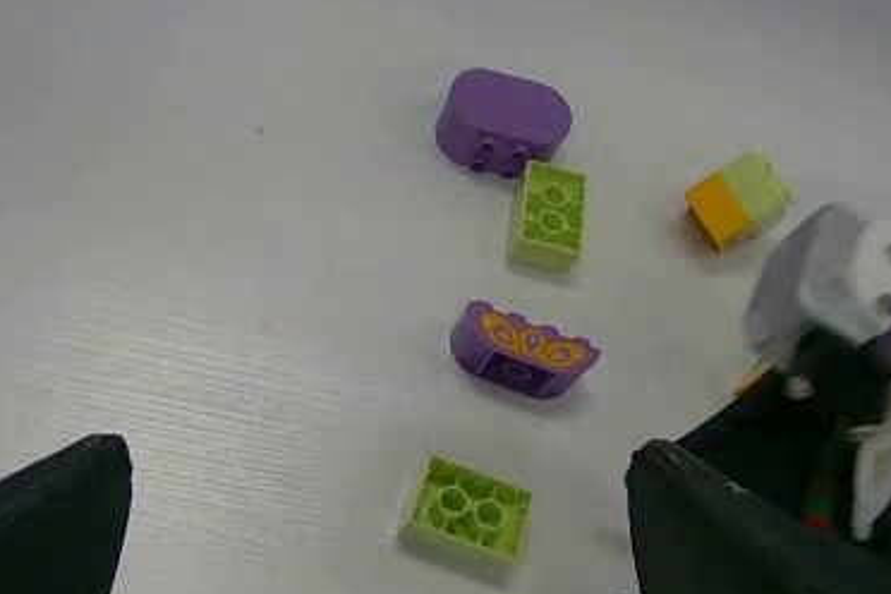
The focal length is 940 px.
The physical length of the lime-green brick located at (547,226) comes to roughly 5.3 centimeters.
A gripper closing on the purple brick located at (504,120) needs an opening of about 5.8 centimeters.
The Euclidean distance from the lime-green brick located at (547,226) to the purple brick located at (504,120) measures 5.5 centimeters.
The distance from the camera to the lime-green brick located at (547,226) comes out to 45.4 centimeters.
The breadth of the lime-green brick located at (547,226) is about 3.5 centimeters.
